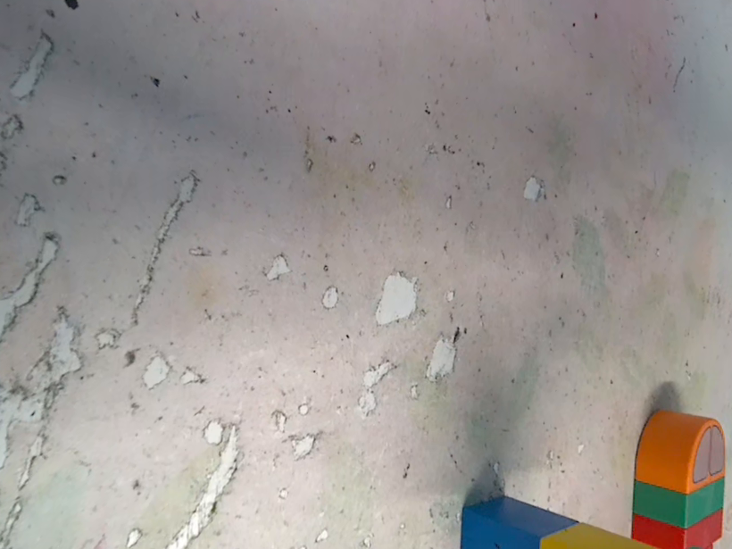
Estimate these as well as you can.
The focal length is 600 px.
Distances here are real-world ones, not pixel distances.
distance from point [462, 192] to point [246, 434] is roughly 128 millimetres
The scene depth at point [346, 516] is 215 millimetres.
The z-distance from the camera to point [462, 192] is 252 millimetres.
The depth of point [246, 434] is 187 millimetres.
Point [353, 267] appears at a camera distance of 214 millimetres.
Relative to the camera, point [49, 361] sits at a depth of 150 millimetres.
